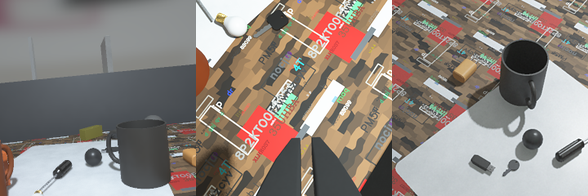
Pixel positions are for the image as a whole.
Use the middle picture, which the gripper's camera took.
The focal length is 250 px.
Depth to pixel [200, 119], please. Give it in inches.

13.6 in.

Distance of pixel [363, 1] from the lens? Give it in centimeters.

36.5 cm.

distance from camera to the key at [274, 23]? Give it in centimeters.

36.3 cm.

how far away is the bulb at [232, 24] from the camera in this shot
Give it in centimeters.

34.0 cm.

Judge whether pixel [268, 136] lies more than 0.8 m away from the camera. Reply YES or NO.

NO.

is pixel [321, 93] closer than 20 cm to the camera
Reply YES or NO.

NO.

